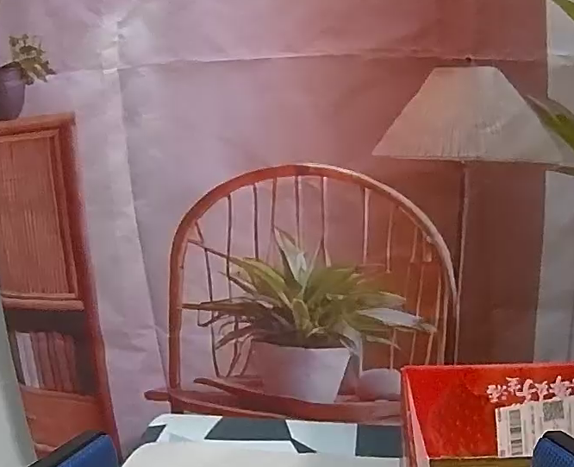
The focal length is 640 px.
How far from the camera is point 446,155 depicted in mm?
855

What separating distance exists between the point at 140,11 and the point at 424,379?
2.234 feet

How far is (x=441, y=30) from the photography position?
82.3cm

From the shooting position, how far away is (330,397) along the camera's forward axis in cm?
90.9

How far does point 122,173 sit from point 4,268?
1.044 feet

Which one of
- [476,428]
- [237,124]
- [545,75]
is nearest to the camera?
[476,428]

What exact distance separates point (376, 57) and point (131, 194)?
43.0 cm

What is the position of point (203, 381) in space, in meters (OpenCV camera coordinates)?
(-0.135, 0.235, 1.001)

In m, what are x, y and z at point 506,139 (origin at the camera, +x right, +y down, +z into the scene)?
(0.295, -0.131, 0.828)

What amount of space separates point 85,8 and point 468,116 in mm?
619

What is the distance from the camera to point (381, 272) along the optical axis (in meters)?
0.910

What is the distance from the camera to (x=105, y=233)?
1016 mm

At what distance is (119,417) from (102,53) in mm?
622

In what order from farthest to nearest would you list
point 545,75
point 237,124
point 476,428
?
point 237,124
point 545,75
point 476,428

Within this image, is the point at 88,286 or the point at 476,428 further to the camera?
the point at 88,286

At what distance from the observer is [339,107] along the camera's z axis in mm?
882

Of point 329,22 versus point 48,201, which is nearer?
point 329,22

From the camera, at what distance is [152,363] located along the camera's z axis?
40.98 inches

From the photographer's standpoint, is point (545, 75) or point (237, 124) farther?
point (237, 124)

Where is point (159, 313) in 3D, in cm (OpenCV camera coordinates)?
(-20.6, 12.7, 101.7)

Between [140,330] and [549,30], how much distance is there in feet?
2.544

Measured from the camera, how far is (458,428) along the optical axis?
0.665 meters

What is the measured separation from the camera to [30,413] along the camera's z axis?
1145mm
